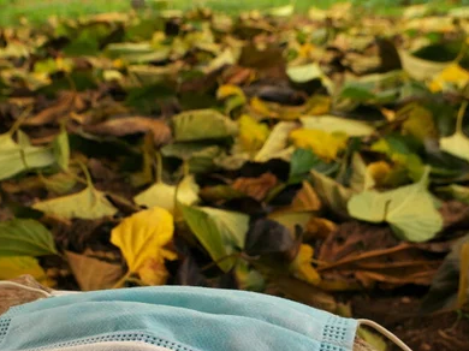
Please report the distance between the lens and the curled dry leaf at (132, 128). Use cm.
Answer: ~88.0 cm.
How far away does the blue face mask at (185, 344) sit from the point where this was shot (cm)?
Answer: ~47.1 cm.
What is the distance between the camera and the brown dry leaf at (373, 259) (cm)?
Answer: ~70.2 cm.
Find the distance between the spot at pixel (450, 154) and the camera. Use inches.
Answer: ~32.3 in.
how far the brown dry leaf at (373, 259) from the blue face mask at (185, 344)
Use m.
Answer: ~0.268 m.
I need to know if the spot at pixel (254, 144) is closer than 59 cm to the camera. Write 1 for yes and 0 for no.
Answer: 0
